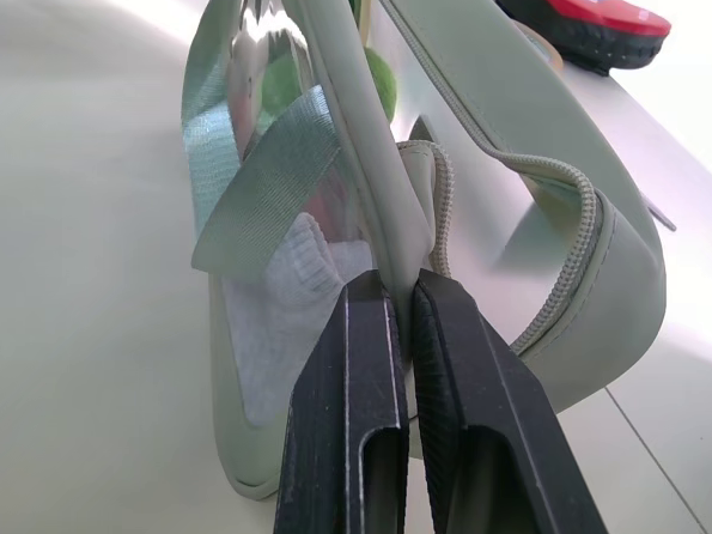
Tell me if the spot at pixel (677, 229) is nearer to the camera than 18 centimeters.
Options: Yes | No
No
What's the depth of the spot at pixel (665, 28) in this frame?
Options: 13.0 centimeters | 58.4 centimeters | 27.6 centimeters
58.4 centimeters
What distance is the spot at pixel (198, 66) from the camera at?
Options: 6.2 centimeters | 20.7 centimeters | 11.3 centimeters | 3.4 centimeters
20.7 centimeters
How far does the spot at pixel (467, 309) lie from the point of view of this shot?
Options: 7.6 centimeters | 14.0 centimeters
7.6 centimeters
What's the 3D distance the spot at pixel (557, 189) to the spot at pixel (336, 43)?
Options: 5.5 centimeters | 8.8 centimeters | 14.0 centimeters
5.5 centimeters
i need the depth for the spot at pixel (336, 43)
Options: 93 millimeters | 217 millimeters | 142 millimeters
93 millimeters
